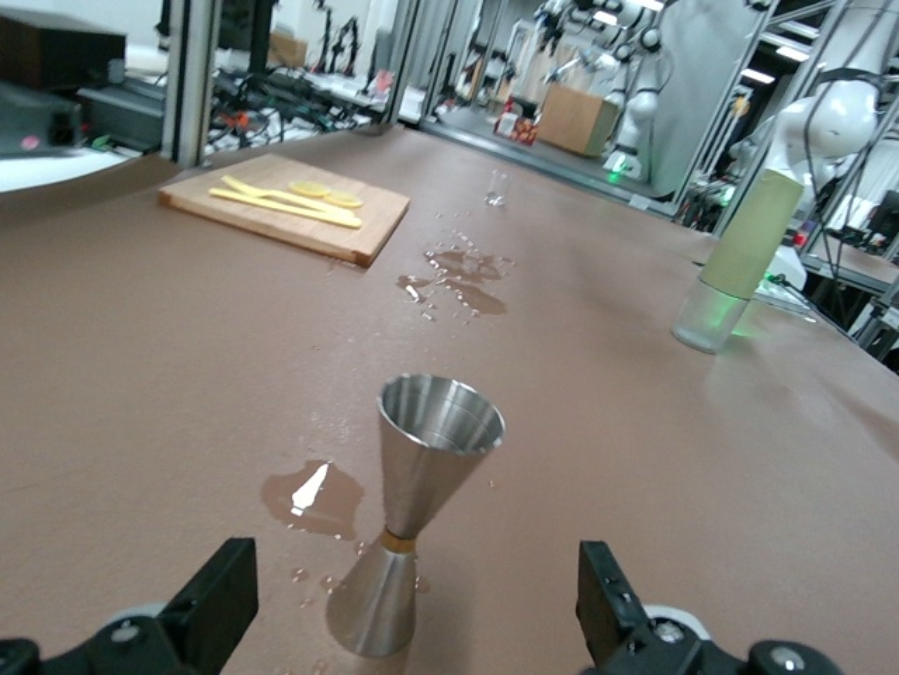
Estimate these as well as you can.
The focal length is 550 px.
### How far ahead of the fingertips is the jigger at (441, 428), measured along the gripper's pointing direction, in centimetres?
4.6 cm

### Based on the wrist camera, what up or down move of the end effector aligns it with the jigger at (441, 428), in centimetres?
up: 2.6 cm

### How far across, left or right, is the jigger at (441, 428) from the jaws, in centimetres?
right: 0.5 cm

